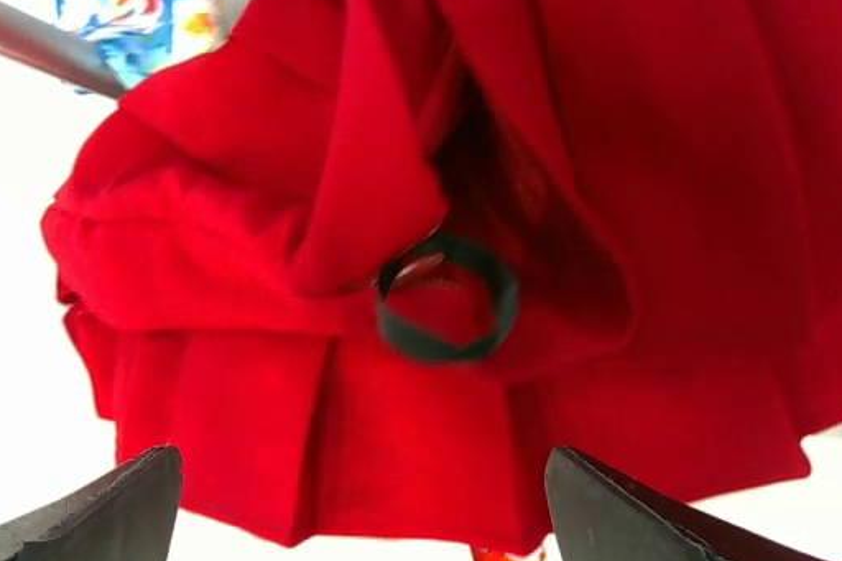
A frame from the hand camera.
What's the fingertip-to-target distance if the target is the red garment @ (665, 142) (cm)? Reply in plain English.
Distance is 11.0 cm.
